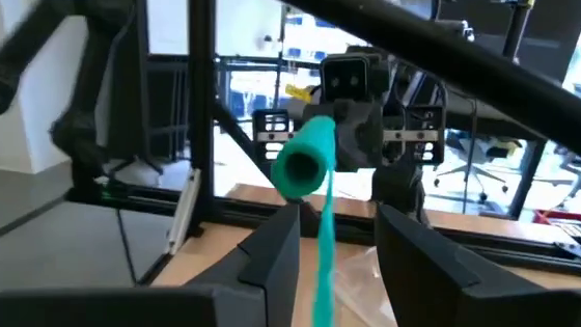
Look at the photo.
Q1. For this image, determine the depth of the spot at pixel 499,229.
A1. ~68.7 cm

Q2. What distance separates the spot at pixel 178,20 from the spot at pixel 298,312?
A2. ~262.6 cm

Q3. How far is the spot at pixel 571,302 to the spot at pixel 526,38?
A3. ~380.6 cm

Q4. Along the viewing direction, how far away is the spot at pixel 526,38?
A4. ~294.9 cm

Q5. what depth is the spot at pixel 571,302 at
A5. ~3.5 cm

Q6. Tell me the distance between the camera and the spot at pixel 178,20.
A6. ~257.3 cm

